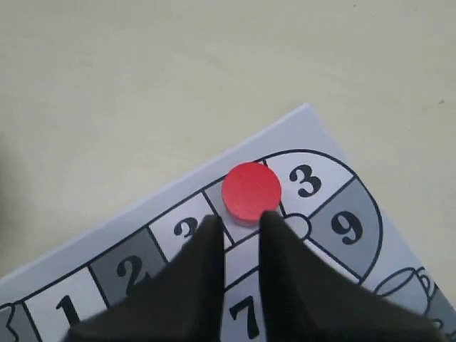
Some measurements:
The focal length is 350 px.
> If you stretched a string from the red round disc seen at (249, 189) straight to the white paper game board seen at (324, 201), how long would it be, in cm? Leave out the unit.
8
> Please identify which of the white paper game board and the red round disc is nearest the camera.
red round disc
